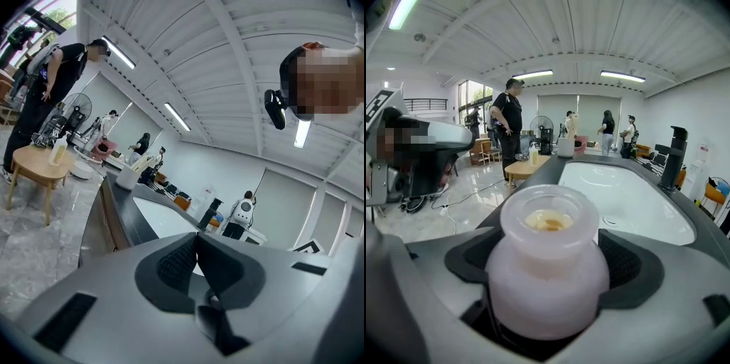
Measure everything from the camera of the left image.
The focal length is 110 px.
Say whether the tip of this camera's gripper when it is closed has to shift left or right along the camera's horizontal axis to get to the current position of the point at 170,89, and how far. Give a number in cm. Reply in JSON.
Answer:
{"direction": "left", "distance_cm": 35.6}

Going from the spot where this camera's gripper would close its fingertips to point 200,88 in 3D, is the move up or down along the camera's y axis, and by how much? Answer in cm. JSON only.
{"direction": "up", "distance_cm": 215.0}

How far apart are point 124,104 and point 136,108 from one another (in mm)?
492

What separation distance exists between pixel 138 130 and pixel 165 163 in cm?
190.8

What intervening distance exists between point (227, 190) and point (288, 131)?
2.181 meters

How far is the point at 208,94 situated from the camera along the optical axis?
76.79 inches

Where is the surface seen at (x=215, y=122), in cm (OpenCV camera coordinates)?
(93.9, -171.3, 274.1)

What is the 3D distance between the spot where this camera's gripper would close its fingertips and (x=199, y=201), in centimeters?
300.0

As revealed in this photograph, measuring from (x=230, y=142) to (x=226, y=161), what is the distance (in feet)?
2.171

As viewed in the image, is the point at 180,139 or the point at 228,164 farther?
the point at 180,139

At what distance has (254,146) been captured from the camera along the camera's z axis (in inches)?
103.33

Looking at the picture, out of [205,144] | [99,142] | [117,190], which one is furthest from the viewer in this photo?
[205,144]

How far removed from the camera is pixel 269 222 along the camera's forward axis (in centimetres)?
213.7

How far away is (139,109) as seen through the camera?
12.127 ft

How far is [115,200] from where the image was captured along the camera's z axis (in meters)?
0.315

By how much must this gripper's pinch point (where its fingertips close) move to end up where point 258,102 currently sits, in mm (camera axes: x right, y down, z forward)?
(1309, -1490, 1258)

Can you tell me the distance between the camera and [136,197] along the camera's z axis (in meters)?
0.491

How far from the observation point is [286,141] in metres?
1.680

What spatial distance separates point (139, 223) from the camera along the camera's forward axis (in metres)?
0.281

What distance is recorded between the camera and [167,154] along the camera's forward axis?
5.054 m

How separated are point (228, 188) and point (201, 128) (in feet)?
6.952

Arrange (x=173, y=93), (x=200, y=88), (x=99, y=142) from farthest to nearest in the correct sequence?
(x=99, y=142), (x=173, y=93), (x=200, y=88)

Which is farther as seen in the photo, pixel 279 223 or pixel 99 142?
pixel 99 142

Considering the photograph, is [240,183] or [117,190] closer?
[117,190]

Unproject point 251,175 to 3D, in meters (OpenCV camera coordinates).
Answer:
(1.999, -0.175, 2.729)

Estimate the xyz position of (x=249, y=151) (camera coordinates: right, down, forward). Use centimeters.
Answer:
(199.8, -90.7, 274.7)

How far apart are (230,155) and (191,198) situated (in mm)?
1976
